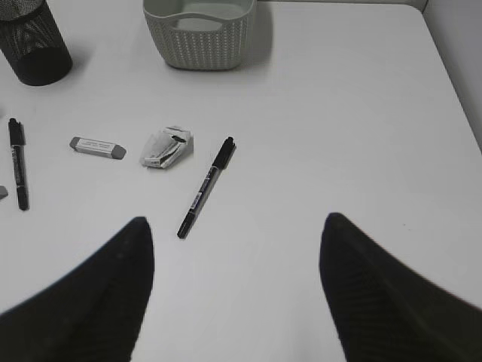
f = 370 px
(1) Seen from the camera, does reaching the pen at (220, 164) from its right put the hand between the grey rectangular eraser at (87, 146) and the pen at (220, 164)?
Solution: No.
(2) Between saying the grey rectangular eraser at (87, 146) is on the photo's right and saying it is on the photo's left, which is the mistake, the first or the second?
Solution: The first.
